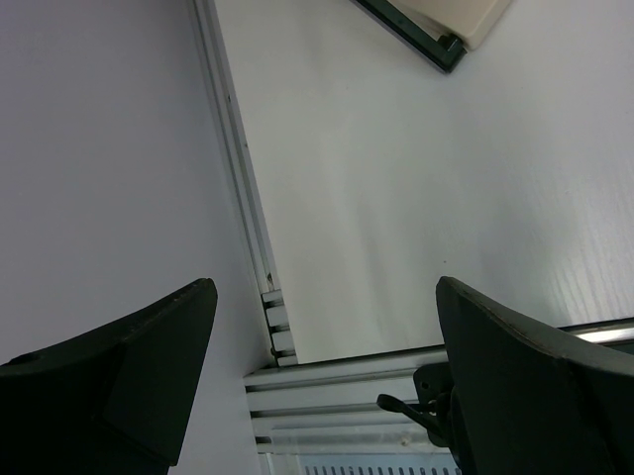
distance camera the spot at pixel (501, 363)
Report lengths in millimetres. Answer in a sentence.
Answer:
The spot at pixel (501, 363) has a depth from the camera of 93 mm.
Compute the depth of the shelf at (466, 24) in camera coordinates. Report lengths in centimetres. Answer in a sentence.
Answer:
The estimated depth of the shelf at (466, 24) from the camera is 30.8 cm.
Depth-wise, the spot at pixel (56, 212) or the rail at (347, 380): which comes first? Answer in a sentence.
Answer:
Of the spot at pixel (56, 212) and the rail at (347, 380), the lower depth value goes to the spot at pixel (56, 212).
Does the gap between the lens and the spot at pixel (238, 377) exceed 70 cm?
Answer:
No.
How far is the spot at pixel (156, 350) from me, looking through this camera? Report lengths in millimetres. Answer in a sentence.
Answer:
The spot at pixel (156, 350) has a depth from the camera of 99 mm.
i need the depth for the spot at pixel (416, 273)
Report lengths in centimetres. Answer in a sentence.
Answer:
Seen from the camera, the spot at pixel (416, 273) lies at a depth of 35.7 cm.
